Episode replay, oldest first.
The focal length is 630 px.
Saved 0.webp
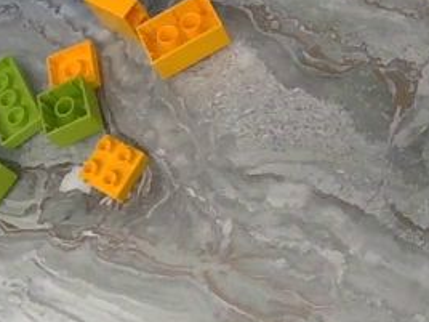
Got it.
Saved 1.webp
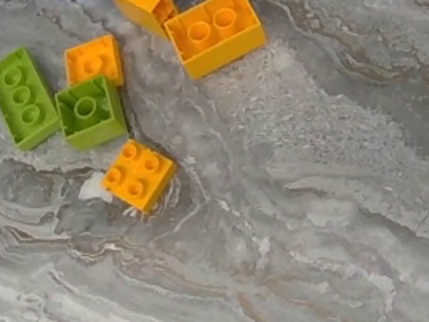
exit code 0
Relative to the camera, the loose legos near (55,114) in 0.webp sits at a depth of 391 mm.
